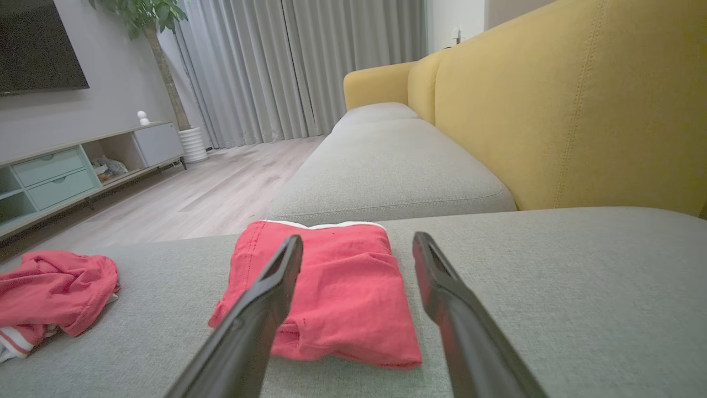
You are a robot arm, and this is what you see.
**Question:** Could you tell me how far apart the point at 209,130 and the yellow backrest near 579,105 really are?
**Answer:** ~406 centimetres

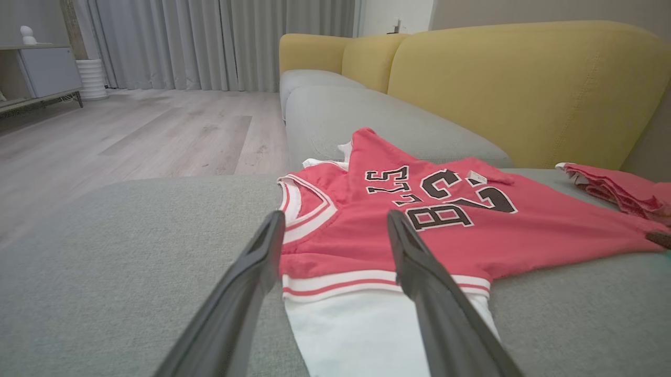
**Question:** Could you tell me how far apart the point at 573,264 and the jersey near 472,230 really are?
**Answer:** ~9 centimetres

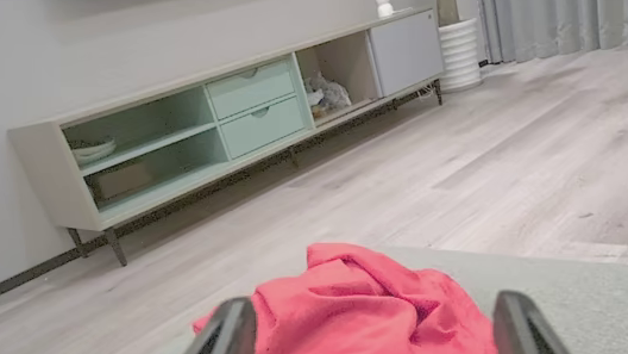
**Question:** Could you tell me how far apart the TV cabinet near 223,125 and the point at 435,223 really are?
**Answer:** ~98 centimetres

